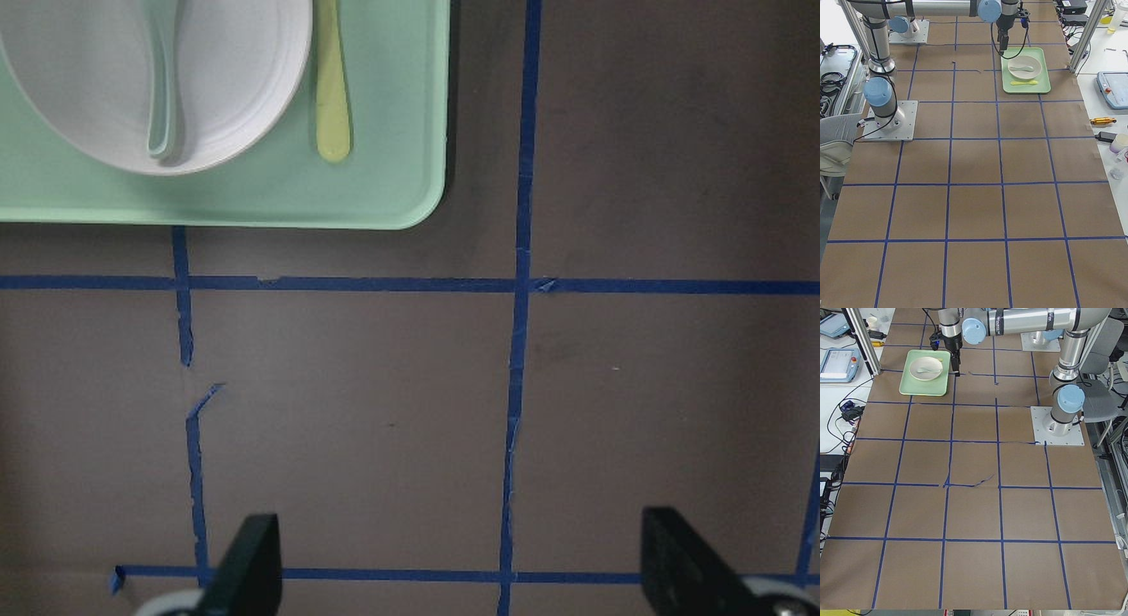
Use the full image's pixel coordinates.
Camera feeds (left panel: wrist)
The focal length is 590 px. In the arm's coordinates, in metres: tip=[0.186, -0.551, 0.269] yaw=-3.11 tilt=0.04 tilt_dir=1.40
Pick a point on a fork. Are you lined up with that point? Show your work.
Fork: at (331, 77)
Spot straight below the gripper: (435, 334)
Gap right in the image ≈ -0.065 m
Gap up in the image ≈ 0.176 m
Image right, in the arm's axes = (cos(yaw), sin(yaw)) = (cos(-3.11), sin(-3.11)) = (-1.000, -0.032)
Image up, in the arm's axes = (-sin(yaw), cos(yaw)) = (0.032, -1.000)
Move = gap right · image right + gap up · image up = -0.065 · (-1.000, -0.032) + 0.176 · (0.032, -1.000) = (0.071, -0.174) m
Goal = tip + move = (0.186, -0.551) + (0.071, -0.174) = (0.257, -0.725) m
Distance to move = √(0.071² + (-0.174)²) = 0.188 m
Lined up (within 0.02 m)? 0.188 ≥ 0.02, so no
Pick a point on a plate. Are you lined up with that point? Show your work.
Plate: at (242, 77)
Spot straight below the gripper: (435, 334)
Gap right in the image ≈ -0.123 m
Gap up in the image ≈ 0.177 m
Image right, in the arm's axes = (cos(yaw), sin(yaw)) = (cos(-3.11), sin(-3.11)) = (-1.000, -0.032)
Image up, in the arm's axes = (-sin(yaw), cos(yaw)) = (0.032, -1.000)
Move = gap right · image right + gap up · image up = -0.123 · (-1.000, -0.032) + 0.177 · (0.032, -1.000) = (0.129, -0.173) m
Goal = tip + move = (0.186, -0.551) + (0.129, -0.173) = (0.315, -0.724) m
Distance to move = √(0.129² + (-0.173)²) = 0.216 m
Lined up (within 0.02 m)? 0.216 ≥ 0.02, so no
